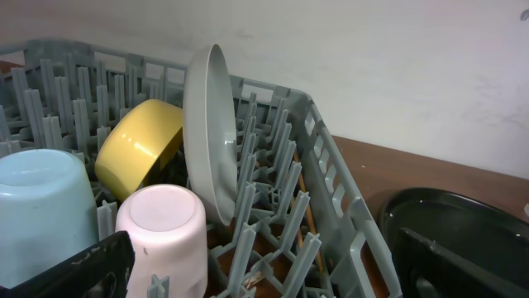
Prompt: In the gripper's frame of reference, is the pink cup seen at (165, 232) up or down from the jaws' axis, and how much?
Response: 2.0in down

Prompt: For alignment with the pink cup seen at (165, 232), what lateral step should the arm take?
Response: 2.5in to the left

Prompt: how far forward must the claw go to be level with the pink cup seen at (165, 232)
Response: 2.4in

